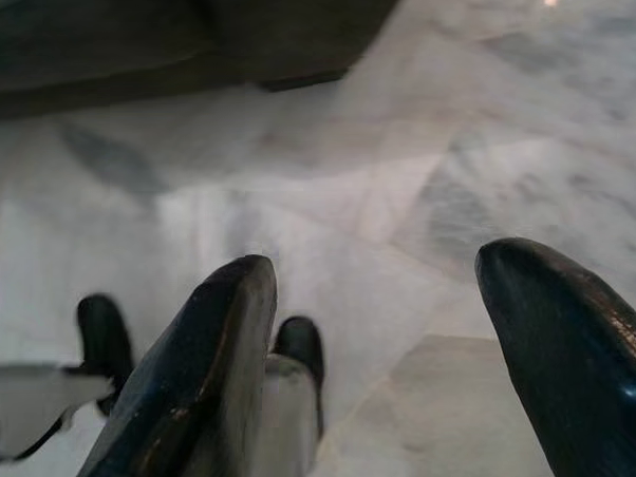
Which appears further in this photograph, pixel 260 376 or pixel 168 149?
pixel 168 149

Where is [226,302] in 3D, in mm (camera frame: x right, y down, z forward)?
(-15, 10, 70)

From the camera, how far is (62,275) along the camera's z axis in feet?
2.219

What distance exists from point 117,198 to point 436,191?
50.9cm

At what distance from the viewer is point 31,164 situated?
74.4 centimetres

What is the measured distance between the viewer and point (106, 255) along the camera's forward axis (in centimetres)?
67.6

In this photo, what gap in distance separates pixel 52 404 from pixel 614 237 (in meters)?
0.763

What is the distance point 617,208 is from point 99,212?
0.799 m

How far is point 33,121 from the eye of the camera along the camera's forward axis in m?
0.781

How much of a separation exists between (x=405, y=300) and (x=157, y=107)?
531mm

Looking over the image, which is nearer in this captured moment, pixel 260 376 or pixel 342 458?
pixel 260 376

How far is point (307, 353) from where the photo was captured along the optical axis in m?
0.617

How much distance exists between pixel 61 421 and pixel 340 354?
36.4 cm

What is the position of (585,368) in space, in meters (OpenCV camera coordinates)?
(0.041, 0.020, 0.066)

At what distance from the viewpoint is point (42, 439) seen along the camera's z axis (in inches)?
16.88

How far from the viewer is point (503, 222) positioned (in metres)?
0.647

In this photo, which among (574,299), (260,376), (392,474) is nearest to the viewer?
(574,299)

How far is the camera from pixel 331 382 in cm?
64.4

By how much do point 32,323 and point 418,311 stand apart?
23.84 inches

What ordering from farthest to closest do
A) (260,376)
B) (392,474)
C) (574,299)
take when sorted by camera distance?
(392,474)
(260,376)
(574,299)

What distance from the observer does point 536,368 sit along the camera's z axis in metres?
0.080

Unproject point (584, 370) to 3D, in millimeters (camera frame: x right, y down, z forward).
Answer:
(41, 20, 66)
